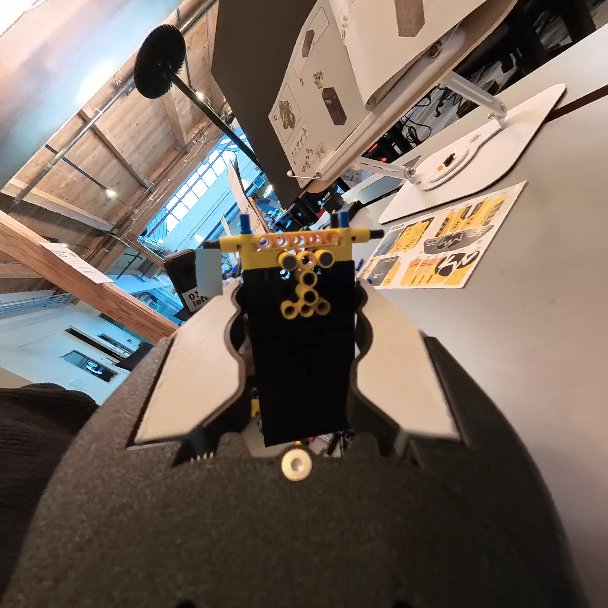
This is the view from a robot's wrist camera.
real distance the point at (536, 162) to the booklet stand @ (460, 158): 0.121m
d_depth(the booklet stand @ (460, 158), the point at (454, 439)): 0.290m
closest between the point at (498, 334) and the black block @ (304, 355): the black block @ (304, 355)
